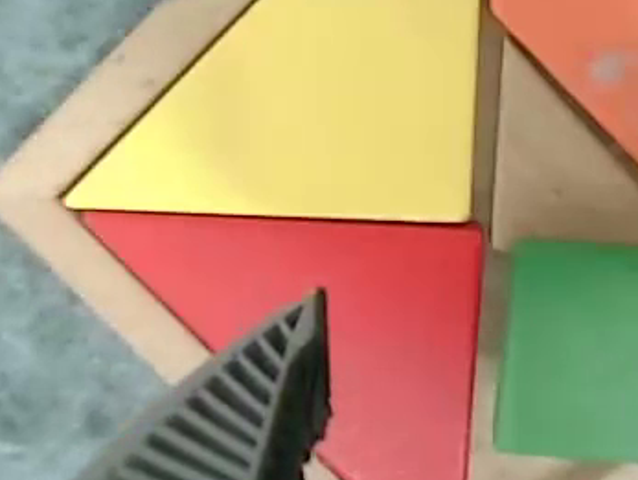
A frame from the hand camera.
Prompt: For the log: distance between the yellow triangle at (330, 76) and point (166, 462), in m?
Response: ~0.058 metres

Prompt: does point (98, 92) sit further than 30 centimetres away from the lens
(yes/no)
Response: no

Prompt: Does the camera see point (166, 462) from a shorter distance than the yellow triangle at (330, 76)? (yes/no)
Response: yes

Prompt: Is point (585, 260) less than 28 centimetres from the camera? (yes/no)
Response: yes

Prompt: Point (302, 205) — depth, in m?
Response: ~0.130 metres

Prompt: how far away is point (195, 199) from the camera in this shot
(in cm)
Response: ~13.1 centimetres

